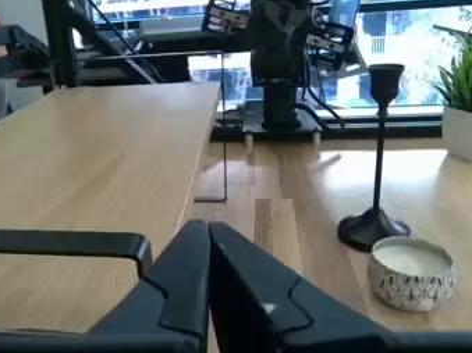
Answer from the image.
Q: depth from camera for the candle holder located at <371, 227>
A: 43 centimeters
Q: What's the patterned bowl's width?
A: 6 centimeters
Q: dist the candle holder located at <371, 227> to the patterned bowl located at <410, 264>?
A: 7 centimeters
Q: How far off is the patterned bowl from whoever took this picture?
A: 37 centimeters
